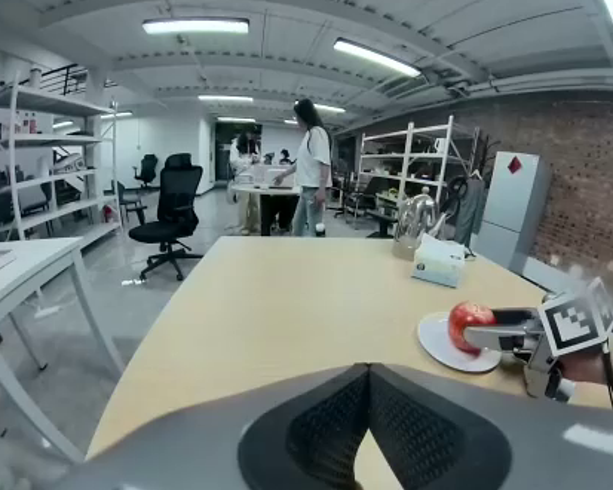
<question>Looking at this photo, is the spot at (401, 126) farther from the camera than the apple at (468, 322)?</question>
<answer>Yep.</answer>
<question>Of the two, the spot at (541, 244) and the spot at (434, 94), which one is farther back?</question>
<answer>spot at (434, 94)</answer>
<question>Measured from the camera, is the spot at (453, 131) farther than the spot at (365, 115)?</question>
<answer>Nope.</answer>
